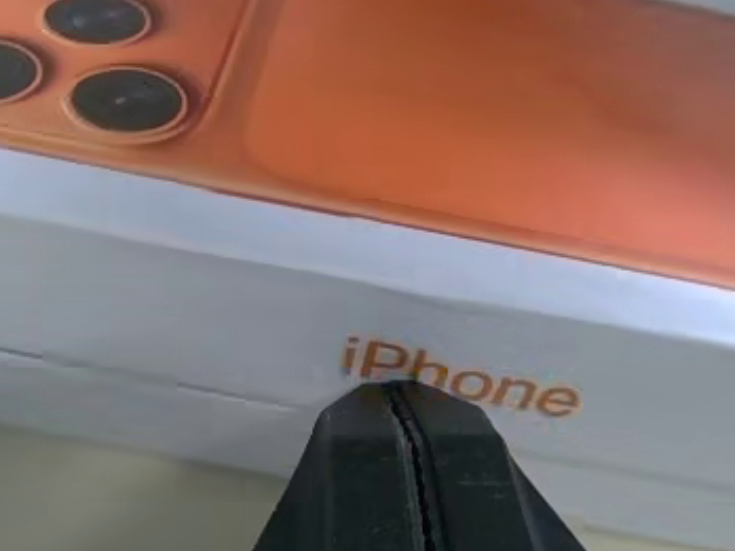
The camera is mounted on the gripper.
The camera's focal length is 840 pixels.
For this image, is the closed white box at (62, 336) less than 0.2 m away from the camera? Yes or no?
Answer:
yes
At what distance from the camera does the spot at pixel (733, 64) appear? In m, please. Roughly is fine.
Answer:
0.14 m from the camera.
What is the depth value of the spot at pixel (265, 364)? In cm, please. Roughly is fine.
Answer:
Close to 10 cm.
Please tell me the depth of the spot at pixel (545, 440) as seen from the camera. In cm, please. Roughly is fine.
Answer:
It's roughly 10 cm from the lens.
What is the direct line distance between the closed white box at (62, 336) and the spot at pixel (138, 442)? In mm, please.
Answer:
Estimated: 20 mm.
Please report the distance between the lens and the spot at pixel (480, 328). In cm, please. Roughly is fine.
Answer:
The spot at pixel (480, 328) sits about 9 cm away.
